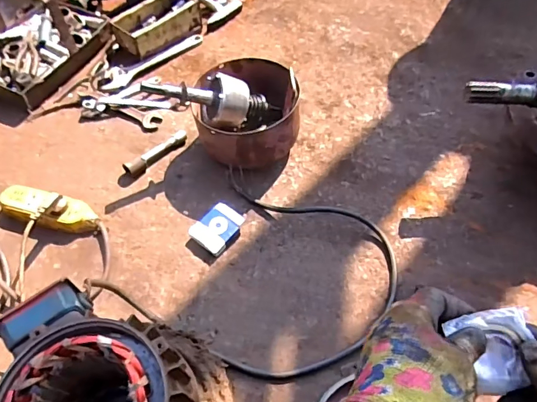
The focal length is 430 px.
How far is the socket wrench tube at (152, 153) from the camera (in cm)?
88.4
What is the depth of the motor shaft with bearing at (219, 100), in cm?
82.5
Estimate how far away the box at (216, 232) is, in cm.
78.3
